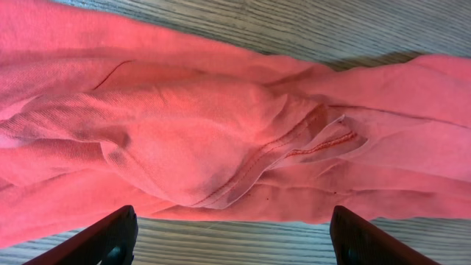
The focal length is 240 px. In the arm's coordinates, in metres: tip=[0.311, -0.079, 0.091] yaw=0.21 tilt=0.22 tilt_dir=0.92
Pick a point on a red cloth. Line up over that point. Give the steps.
Red cloth: pixel (190, 128)
Spot straight below the gripper: (213, 137)
Offset right in the image ≈ -0.017 m
Offset up in the image ≈ 0.015 m
Image right, in the arm's axes = (cos(yaw), sin(yaw)) = (cos(0.21), sin(0.21)) = (0.978, 0.208)
Image up, in the arm's axes = (-sin(yaw), cos(yaw)) = (-0.208, 0.978)
Move = offset right × image right + offset up × image up = -0.017 × (0.978, 0.208) + 0.015 × (-0.208, 0.978) = (-0.020, 0.011) m
New position = tip + move = (0.311, -0.079) + (-0.020, 0.011) = (0.291, -0.068) m
Distance to move = √((-0.020)² + 0.011²) = 0.023 m
Lined up to begin with (within 0.02 m)? 0.023 ≥ 0.02, so no
